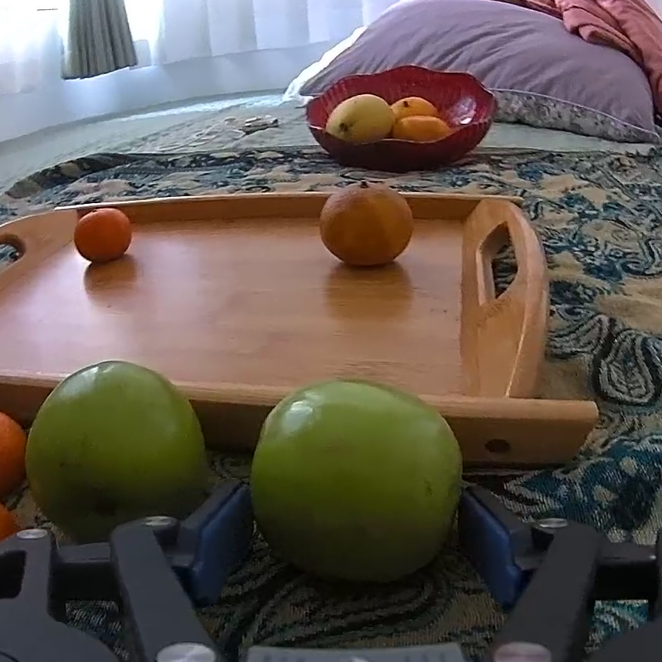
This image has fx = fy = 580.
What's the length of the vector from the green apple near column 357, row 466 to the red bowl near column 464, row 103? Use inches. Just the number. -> 23.9
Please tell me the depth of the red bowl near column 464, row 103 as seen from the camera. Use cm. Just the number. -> 62.5
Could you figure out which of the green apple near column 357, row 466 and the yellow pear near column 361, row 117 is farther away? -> yellow pear
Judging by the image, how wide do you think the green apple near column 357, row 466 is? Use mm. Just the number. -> 47
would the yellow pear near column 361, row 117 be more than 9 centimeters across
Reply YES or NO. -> NO
